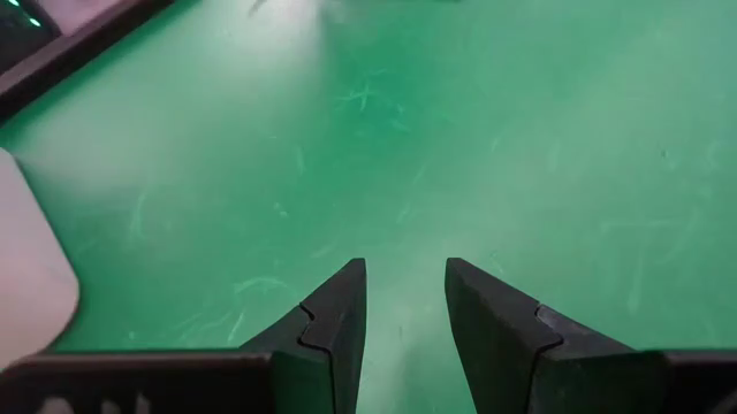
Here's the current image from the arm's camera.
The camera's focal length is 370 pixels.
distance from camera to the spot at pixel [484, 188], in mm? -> About 191 mm
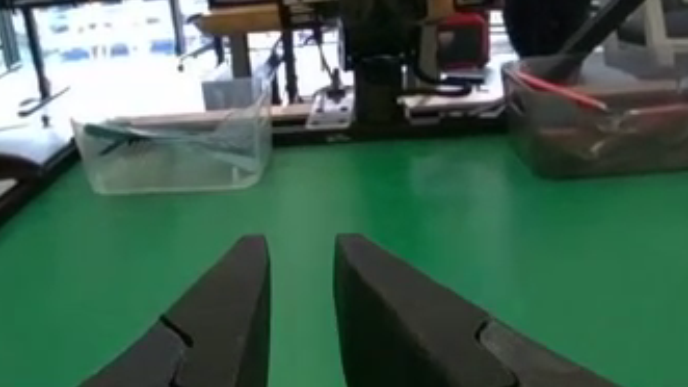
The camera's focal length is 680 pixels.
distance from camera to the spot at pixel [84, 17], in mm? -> About 4046 mm
